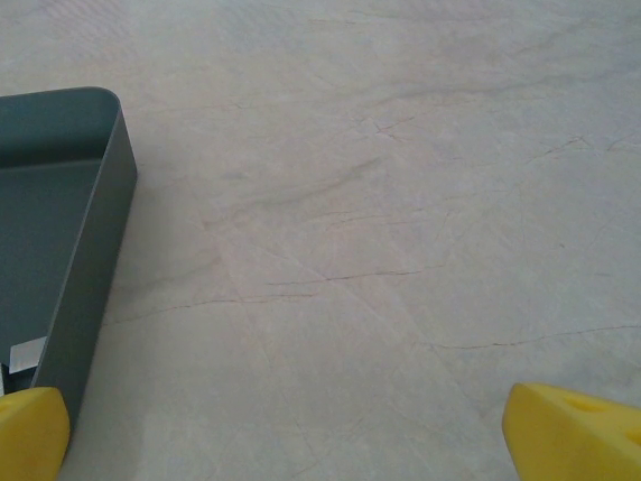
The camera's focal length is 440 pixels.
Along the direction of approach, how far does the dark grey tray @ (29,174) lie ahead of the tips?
Close to 17.1 centimetres.

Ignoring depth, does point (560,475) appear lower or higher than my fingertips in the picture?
In the picture, point (560,475) appears lower than the fingertips.

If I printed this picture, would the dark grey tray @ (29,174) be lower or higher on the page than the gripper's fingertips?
In the picture, the dark grey tray @ (29,174) appears higher than the gripper's fingertips.

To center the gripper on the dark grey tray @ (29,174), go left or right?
From what I can see, left.

